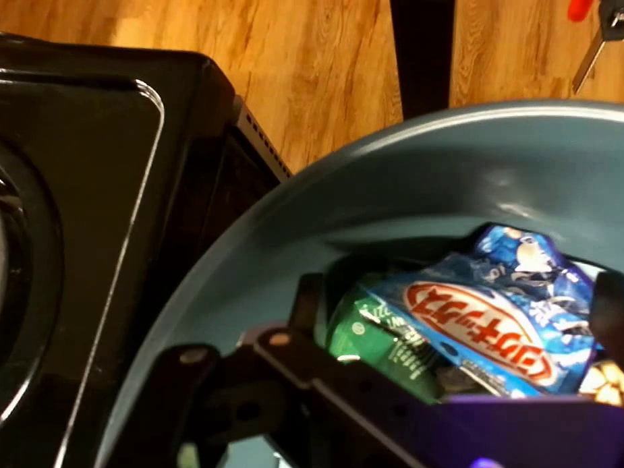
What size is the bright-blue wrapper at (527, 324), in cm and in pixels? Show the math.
True span ≈ 7.7 cm
Edge pixels: (448, 255), (584, 373)
Span in pixels = √((584 - 448)² + (373 - 255)²) = 180 px
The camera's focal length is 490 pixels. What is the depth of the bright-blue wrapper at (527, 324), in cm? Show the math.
Depth = focal length · true span / span in pixels = 490 · 7.7 / 180 = 21.0 cm
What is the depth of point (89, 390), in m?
0.245
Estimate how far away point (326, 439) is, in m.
0.097
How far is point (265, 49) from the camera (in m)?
1.402
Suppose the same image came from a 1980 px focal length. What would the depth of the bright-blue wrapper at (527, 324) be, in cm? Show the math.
Depth = focal length · true span / span in pixels = 1980 · 7.7 / 180 = 84.7 cm
